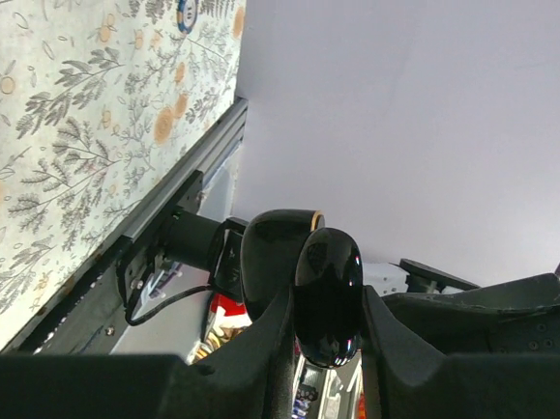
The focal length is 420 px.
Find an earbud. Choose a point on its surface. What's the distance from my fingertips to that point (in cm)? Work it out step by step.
Where the fingertips would meet: pixel (331, 288), depth ≈ 14.9 cm
Earbud: pixel (328, 289), depth ≈ 12.8 cm
Forward = object depth - fingertip depth = 12.8 - 14.9 = -2.1 cm
Right of the fingertips ≈ -0.1 cm
Down from the fingertips ≈ -0.2 cm
Distance = sqrt(forward^2 + right^2 + down^2) = sqrt((-2.1)^2 + (-0.1)^2 + (-0.2)^2) = 2.1 cm
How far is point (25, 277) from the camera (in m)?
0.280
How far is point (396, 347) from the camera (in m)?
0.088
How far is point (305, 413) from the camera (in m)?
4.026
